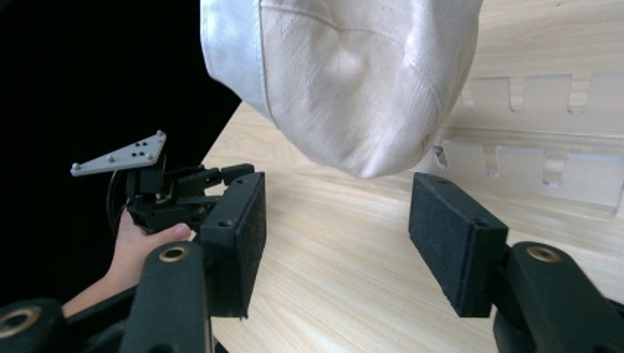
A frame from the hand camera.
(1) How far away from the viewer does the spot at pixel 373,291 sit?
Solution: 28.8 centimeters
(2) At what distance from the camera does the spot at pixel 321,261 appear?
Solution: 33.7 centimeters
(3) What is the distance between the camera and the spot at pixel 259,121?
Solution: 55.9 centimeters
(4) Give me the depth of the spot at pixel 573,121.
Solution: 25.0 centimeters
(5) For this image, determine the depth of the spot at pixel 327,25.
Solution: 15.4 centimeters
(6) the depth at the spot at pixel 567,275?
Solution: 6.2 centimeters
